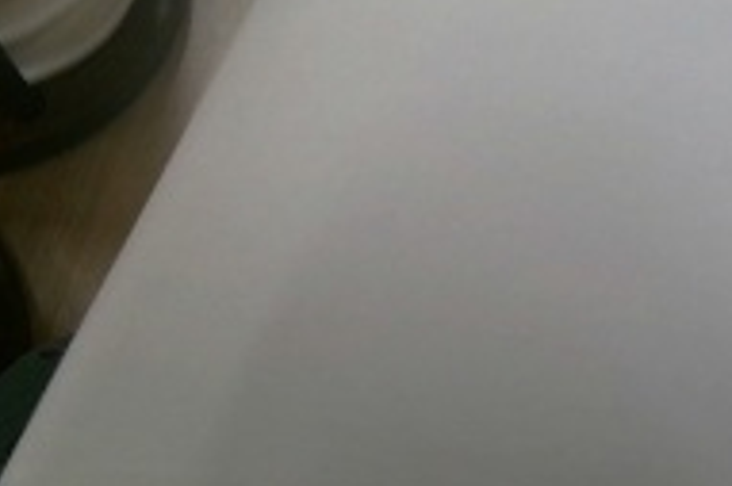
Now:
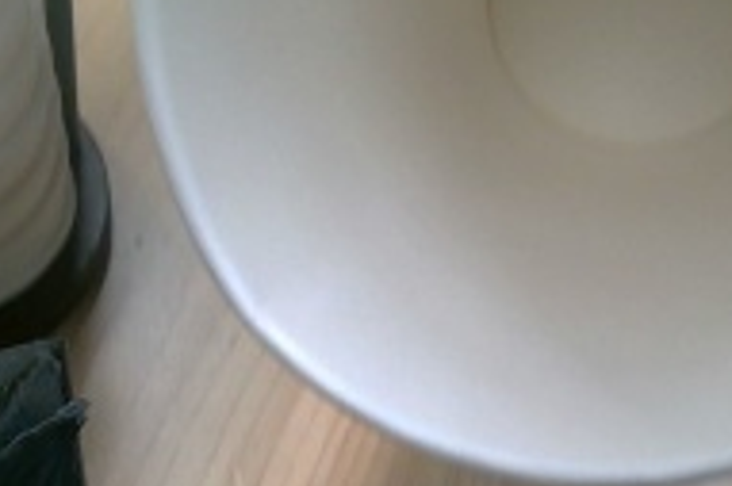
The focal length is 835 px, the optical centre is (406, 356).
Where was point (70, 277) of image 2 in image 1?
[152, 30]
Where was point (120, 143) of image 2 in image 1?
out of view
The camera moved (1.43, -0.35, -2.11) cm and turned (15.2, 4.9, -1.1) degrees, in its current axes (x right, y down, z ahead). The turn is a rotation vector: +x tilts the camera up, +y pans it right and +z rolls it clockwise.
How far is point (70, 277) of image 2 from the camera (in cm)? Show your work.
Same point in image 1: (152, 30)
Lens distortion: small
Without the rotation = (152, 30) rotated by (-15.2, -4.9, 1.1) degrees = (95, 256)
Disparity in x = 95 − 70 = 25 px
Pixels from centre = 95 − 406 = -311 px
Depth = (focal length × move right − pixels from centre × move ahead) / disparity = (835 × 1.43 − (-311) × (-2.11)) / 25 = (1194.05 − 656.21) / 25 = 537.84 / 25 = 21.5 cm
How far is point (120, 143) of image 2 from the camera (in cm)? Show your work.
Same point in image 1: out of view, so can't triangulate
Estimated depth ≈ 25.2 cm
